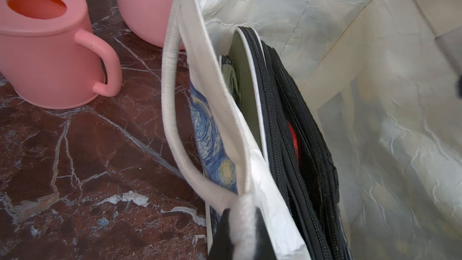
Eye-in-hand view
Operator: Please say distance from gripper finger tip until the pink watering can near [46, 49]. [cm]
Robot: 24
